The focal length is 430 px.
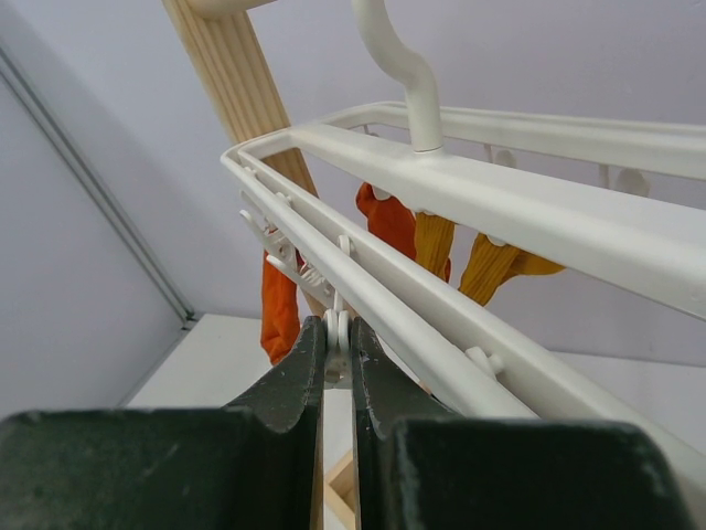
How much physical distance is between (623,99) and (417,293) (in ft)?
1.313

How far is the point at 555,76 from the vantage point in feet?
1.363

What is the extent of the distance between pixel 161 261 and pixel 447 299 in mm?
960

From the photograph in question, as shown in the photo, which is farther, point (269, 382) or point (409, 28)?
point (409, 28)

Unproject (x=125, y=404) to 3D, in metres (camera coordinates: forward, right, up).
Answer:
(0.875, -0.465, -0.277)

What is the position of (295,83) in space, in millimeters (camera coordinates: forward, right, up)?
(536, -72, 231)

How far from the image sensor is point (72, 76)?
690 mm

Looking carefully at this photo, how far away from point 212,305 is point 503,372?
0.971 metres

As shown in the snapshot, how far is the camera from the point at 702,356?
1.814 ft

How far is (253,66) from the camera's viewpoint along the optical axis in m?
0.302

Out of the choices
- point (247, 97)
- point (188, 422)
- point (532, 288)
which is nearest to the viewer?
point (188, 422)

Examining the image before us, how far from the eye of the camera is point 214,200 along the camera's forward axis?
751 millimetres

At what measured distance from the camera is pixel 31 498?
1.21 inches

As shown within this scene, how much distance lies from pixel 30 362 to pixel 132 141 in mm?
452

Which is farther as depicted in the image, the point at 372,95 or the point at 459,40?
the point at 372,95

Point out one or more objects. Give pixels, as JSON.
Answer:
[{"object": "clip", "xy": [338, 356]}, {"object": "hanger", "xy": [530, 210]}]

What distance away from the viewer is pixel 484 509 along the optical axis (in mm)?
31

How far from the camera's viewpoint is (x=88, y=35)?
0.622m
